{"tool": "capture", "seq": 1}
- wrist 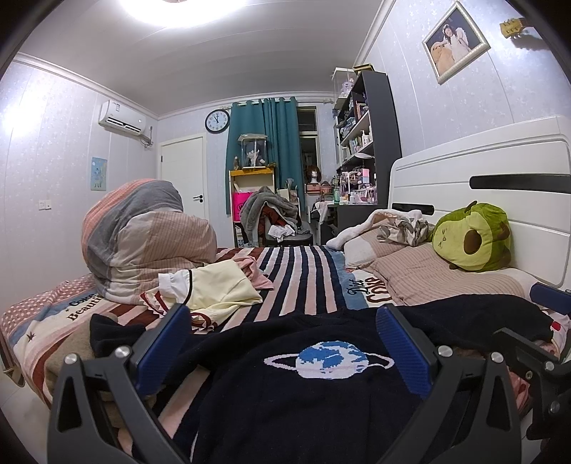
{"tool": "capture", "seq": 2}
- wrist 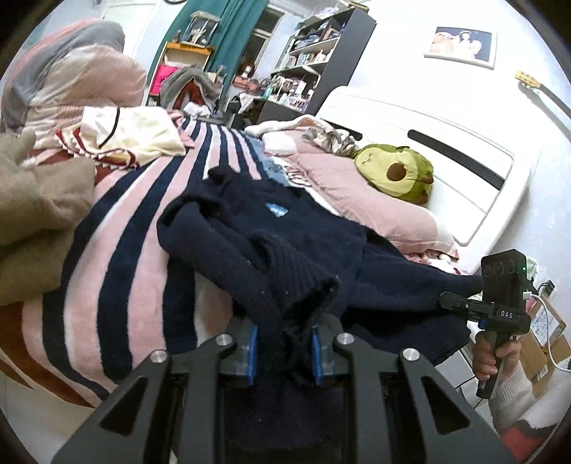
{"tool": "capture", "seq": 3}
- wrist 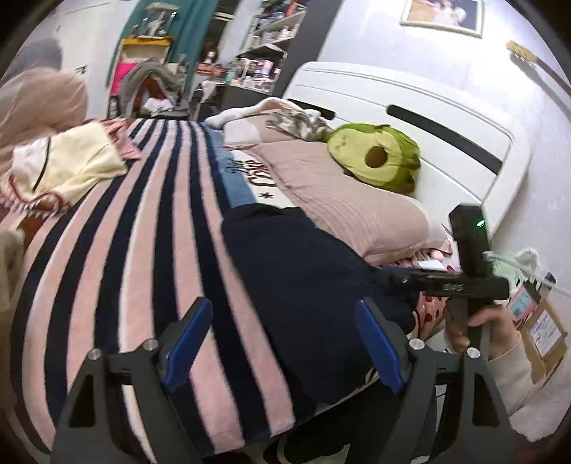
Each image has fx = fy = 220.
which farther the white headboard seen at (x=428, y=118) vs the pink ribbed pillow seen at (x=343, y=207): white headboard
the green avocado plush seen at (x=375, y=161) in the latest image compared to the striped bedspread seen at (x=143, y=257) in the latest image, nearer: striped bedspread
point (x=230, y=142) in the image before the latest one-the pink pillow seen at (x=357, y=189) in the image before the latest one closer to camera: pink pillow seen at (x=357, y=189) in the image before the latest one
